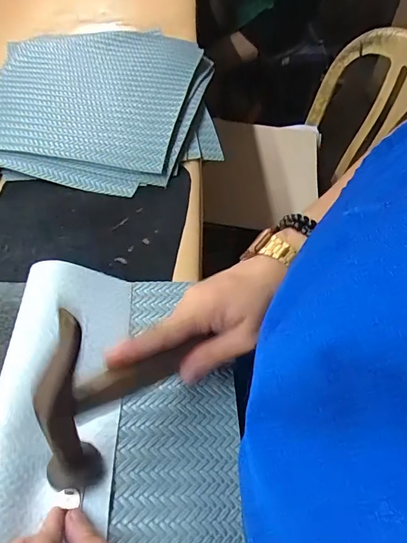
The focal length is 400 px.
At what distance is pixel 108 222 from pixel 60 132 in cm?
16.7

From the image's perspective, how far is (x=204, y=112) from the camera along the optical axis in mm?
645

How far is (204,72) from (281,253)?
1.689 feet

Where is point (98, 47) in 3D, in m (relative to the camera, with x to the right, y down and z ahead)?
(-0.186, -0.391, 0.724)

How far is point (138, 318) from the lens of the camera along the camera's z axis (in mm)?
376

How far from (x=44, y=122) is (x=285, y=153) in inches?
25.99

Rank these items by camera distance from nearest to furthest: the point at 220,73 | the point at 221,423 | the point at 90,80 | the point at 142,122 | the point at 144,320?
the point at 221,423 < the point at 144,320 < the point at 142,122 < the point at 90,80 < the point at 220,73

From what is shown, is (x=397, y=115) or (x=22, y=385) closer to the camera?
(x=22, y=385)

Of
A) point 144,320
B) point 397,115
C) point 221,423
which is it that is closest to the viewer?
point 221,423

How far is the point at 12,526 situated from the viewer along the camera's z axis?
0.815 feet

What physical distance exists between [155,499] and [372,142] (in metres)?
0.884

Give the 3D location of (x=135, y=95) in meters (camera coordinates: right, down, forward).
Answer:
(-0.105, -0.268, 0.628)

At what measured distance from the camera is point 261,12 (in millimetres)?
1116

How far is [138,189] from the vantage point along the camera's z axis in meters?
0.527

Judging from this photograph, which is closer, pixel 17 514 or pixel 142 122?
pixel 17 514

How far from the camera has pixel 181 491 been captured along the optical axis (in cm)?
28.3

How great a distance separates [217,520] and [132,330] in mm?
170

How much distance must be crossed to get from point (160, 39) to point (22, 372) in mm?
682

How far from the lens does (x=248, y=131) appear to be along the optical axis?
1020 mm

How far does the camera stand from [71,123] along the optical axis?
56.7cm

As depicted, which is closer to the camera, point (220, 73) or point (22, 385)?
point (22, 385)

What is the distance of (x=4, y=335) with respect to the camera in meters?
0.356

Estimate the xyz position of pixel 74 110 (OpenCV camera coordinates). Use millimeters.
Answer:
(-187, -232, 589)
